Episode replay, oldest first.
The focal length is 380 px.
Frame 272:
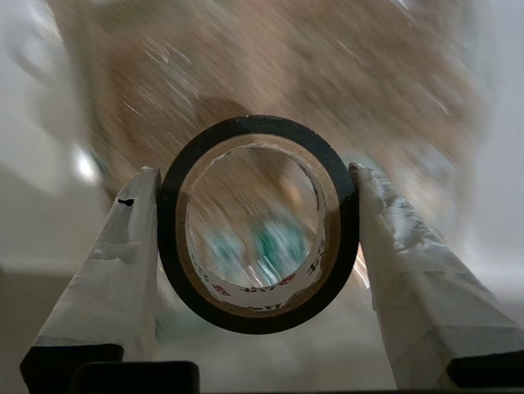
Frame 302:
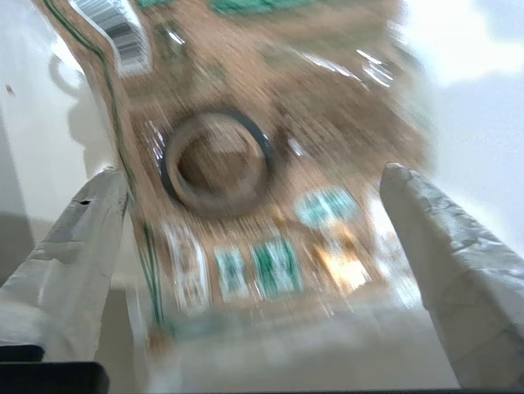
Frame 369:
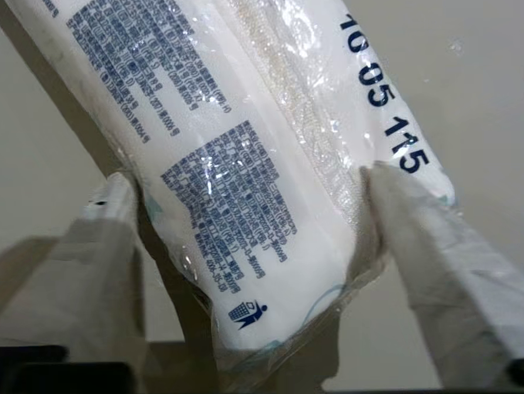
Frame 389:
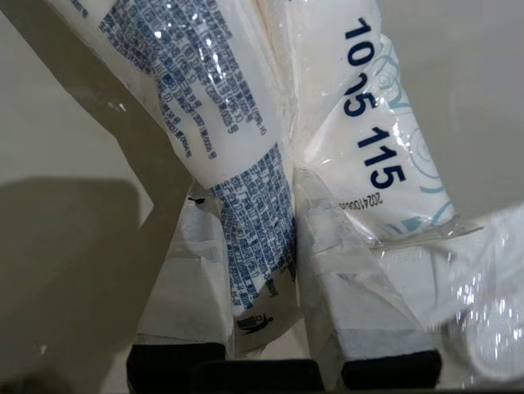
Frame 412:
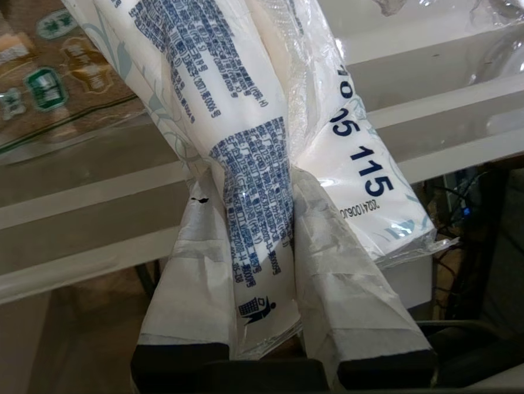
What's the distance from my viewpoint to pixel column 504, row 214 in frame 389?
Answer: Approximately 16.2 inches.
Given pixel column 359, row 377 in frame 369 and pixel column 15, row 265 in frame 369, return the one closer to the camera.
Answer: Pixel column 15, row 265 in frame 369.
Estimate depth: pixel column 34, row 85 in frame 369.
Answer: Approximately 5.3 inches.
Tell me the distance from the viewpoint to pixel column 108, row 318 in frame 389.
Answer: Approximately 12.8 inches.
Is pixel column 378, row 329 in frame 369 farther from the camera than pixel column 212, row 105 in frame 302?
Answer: Nope.
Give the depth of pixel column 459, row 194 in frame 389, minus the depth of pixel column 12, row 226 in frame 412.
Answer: 7.1 inches.
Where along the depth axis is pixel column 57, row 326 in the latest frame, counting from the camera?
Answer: Approximately 33.2 inches.
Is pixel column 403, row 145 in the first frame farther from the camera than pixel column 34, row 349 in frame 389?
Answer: Nope.
